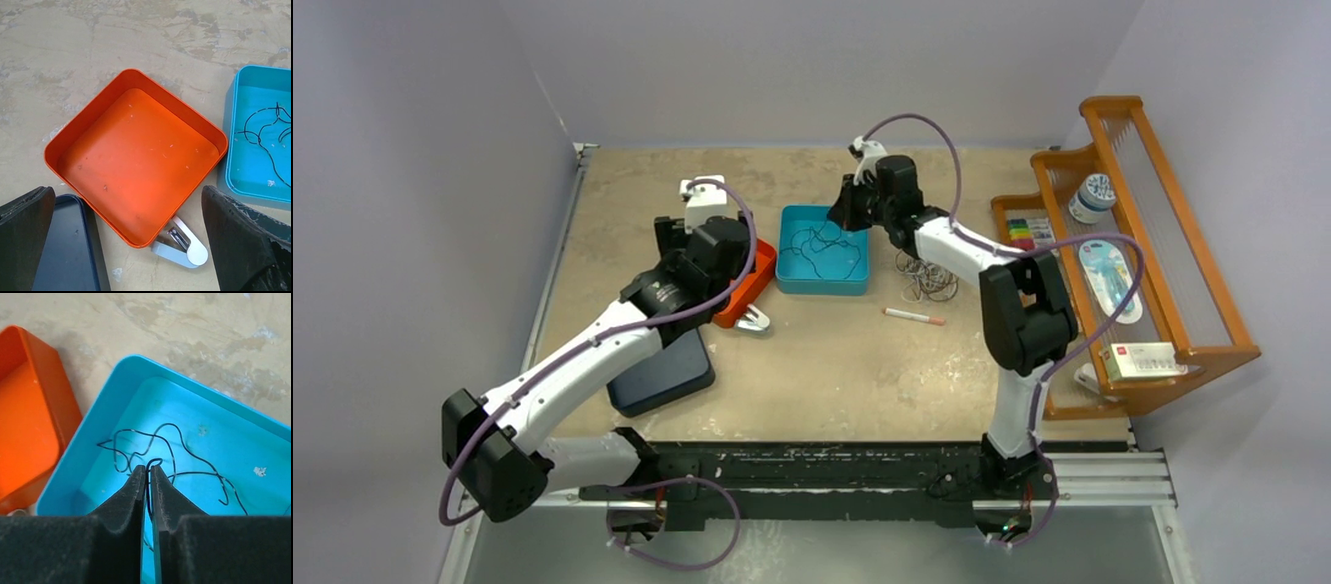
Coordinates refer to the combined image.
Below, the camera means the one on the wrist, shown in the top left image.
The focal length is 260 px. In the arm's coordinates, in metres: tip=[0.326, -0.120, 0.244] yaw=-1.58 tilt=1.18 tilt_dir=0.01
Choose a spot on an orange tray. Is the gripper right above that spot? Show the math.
Orange tray: pixel (79, 121)
Going straight down, the gripper lands at: (143, 222)
Offset right in the image ≈ -0.089 m
Offset up in the image ≈ 0.134 m
Image right, in the arm's axes = (cos(yaw), sin(yaw)) = (cos(-1.58), sin(-1.58)) = (-0.009, -1.000)
Image up, in the arm's axes = (-sin(yaw), cos(yaw)) = (1.000, -0.009)
Move = offset right × image right + offset up × image up = -0.089 × (-0.009, -1.000) + 0.134 × (1.000, -0.009) = (0.135, 0.088) m
Target = tip + move = (0.326, -0.120) + (0.135, 0.088) = (0.461, -0.032) m
Distance to move = √(0.135² + 0.088²) = 0.161 m
Lined up (within 0.02 m)? 0.161 ≥ 0.02, so no
